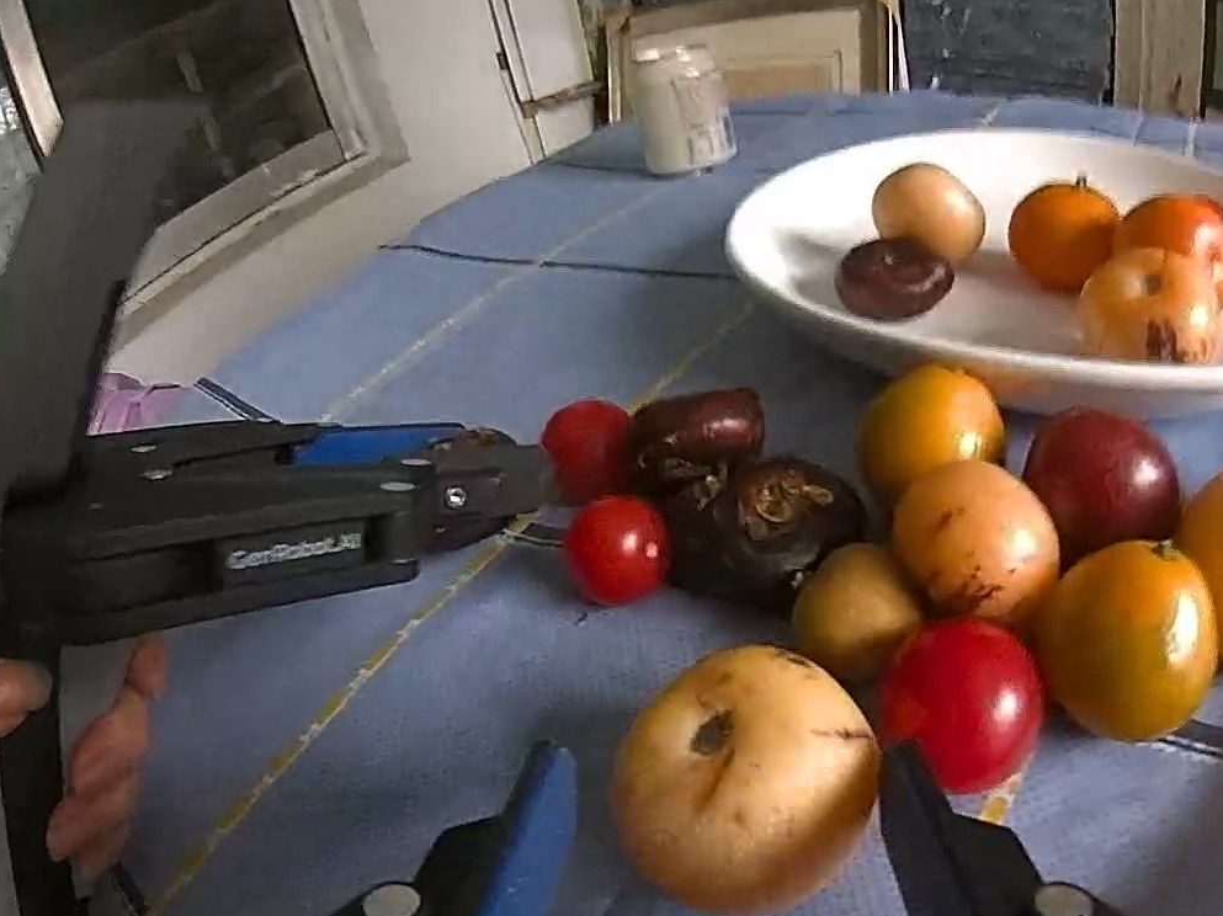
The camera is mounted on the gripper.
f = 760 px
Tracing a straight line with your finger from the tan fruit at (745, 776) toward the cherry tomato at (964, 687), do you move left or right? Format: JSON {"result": "right"}
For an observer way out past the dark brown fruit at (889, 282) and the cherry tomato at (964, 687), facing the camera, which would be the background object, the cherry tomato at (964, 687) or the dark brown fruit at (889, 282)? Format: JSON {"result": "the cherry tomato"}
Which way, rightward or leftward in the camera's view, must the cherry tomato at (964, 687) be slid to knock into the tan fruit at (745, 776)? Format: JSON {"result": "leftward"}
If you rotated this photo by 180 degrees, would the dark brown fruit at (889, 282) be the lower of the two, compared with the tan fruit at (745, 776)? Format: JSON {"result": "yes"}
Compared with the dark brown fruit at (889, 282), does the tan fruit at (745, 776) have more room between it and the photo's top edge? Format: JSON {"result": "yes"}
